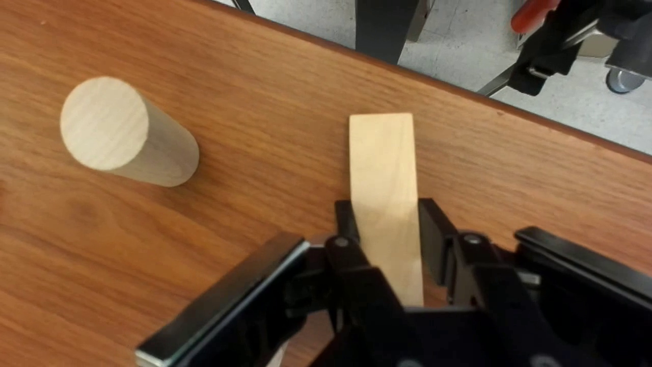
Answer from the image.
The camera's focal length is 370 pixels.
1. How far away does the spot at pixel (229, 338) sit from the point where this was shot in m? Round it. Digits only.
0.09
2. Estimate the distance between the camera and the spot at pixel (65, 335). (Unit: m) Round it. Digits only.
0.20
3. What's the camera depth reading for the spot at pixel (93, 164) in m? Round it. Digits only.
0.13
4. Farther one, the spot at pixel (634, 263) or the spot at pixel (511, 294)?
spot at pixel (634, 263)
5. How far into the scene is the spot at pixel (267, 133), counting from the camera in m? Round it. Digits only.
0.19
